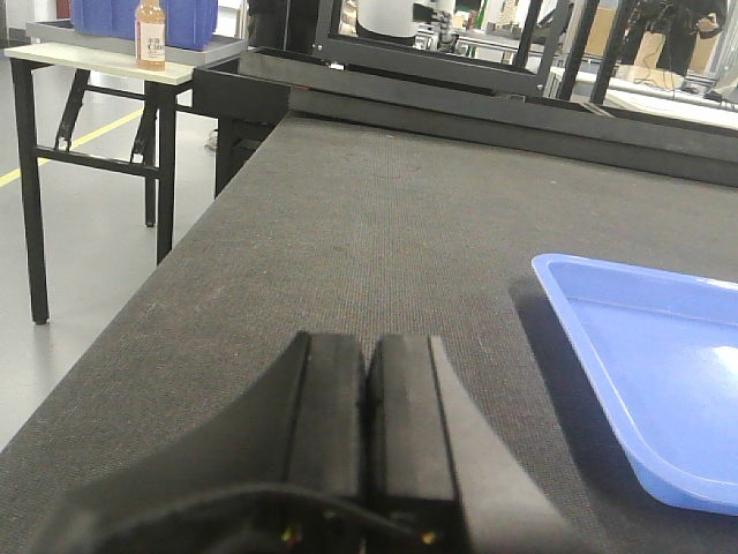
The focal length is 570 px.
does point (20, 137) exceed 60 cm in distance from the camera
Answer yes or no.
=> yes
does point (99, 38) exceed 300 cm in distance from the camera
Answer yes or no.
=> no
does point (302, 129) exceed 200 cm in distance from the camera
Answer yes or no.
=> no
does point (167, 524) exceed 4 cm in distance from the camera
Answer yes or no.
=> yes
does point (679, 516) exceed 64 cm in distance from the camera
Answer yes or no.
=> no
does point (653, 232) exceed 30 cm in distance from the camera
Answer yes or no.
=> yes
